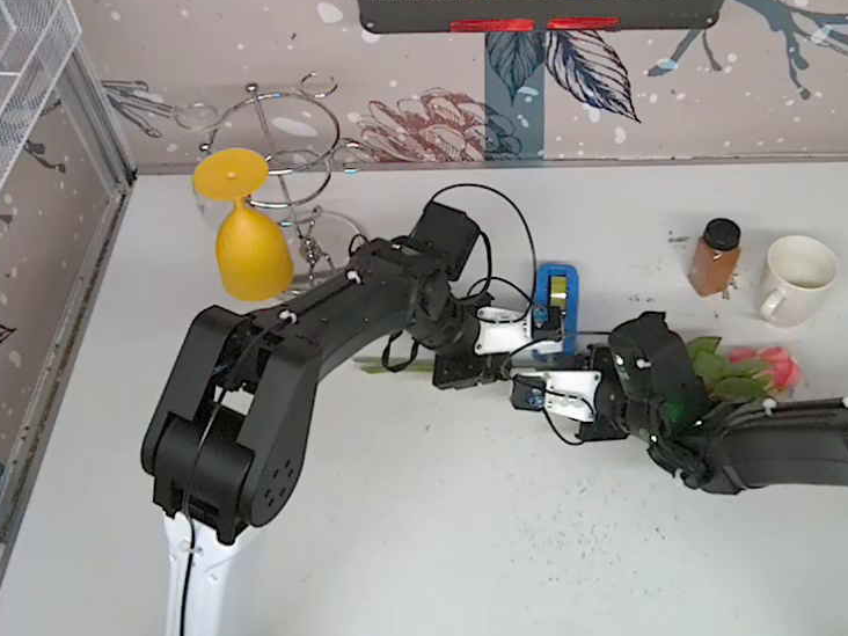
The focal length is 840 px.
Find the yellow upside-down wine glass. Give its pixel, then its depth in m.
(255, 251), 0.932 m
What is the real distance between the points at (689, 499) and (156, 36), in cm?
87.4
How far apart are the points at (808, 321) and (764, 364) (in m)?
0.14
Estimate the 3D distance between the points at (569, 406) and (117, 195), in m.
0.80
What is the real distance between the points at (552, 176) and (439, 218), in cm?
44.5
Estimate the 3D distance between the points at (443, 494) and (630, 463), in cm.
20.7
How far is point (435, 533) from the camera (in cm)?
88.9
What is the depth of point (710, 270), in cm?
107.4
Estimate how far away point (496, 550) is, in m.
0.88
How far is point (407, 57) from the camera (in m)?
1.15
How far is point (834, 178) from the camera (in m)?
1.23
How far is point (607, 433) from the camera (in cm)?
88.7
